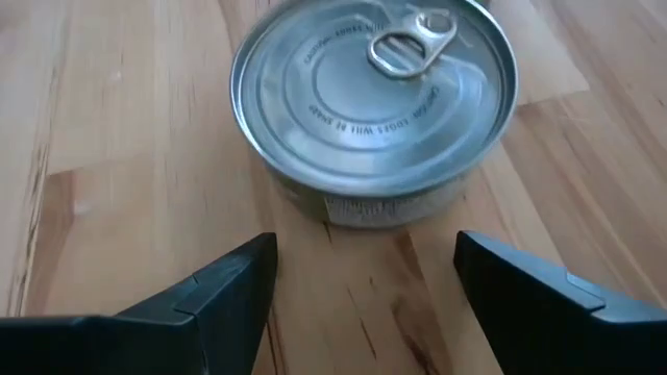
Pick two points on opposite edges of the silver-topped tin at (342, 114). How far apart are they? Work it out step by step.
Physical size ≈ 6.7 cm
Opposite edges: (233, 114), (512, 114)
Size in pixels = 512 - 233 = 279 px
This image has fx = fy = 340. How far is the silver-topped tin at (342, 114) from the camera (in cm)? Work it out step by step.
Distance = focal length · physical size / size in pixels = 340 · 6.7 / 279 = 8.2 cm
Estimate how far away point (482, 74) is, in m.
0.086
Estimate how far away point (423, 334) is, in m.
0.089
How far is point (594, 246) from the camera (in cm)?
9.0
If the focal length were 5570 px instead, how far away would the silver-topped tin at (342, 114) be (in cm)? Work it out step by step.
Distance = focal length · physical size / size in pixels = 5570 · 6.7 / 279 = 133.8 cm
